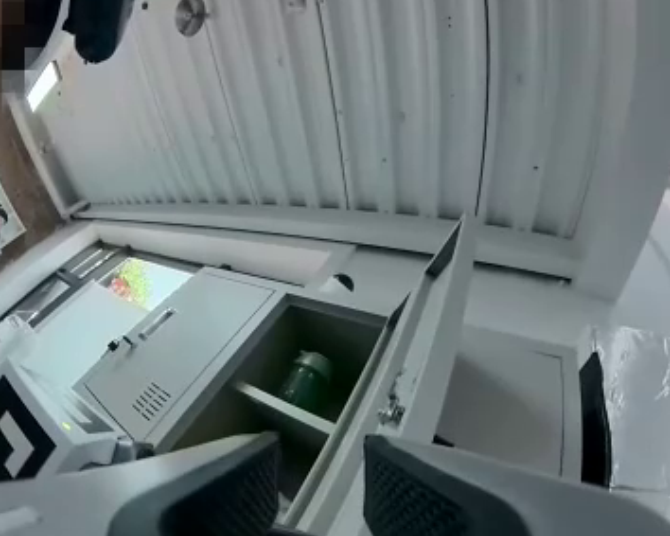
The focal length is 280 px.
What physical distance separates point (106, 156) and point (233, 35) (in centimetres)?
223.9

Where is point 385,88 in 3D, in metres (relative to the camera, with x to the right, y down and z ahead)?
(0.234, -0.830, 1.220)

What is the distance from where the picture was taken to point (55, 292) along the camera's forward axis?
7.980ft

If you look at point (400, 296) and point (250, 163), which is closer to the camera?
point (400, 296)

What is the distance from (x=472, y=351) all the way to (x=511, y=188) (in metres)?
1.11

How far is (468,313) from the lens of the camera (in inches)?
42.37

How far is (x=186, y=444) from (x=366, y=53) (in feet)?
5.05

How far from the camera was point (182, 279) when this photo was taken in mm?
2228

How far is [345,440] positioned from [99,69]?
3.28m

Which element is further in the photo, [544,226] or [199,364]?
[544,226]

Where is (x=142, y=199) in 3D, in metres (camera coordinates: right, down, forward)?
(-2.019, -0.761, 2.673)

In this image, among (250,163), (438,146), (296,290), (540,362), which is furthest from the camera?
(250,163)

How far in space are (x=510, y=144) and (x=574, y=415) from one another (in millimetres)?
1183

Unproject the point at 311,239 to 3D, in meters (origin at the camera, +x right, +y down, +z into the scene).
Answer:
(-0.139, -0.169, 1.688)

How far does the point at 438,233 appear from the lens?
136.9cm

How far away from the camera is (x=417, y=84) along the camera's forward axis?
1161 mm

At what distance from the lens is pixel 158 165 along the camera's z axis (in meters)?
2.25

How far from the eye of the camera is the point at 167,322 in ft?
1.96

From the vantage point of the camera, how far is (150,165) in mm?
2289

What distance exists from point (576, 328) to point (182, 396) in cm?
129.3

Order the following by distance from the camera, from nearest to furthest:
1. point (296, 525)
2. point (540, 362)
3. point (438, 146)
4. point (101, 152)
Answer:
point (296, 525) → point (540, 362) → point (438, 146) → point (101, 152)

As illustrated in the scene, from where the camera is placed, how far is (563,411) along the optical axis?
0.32 m

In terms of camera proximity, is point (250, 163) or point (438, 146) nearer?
point (438, 146)
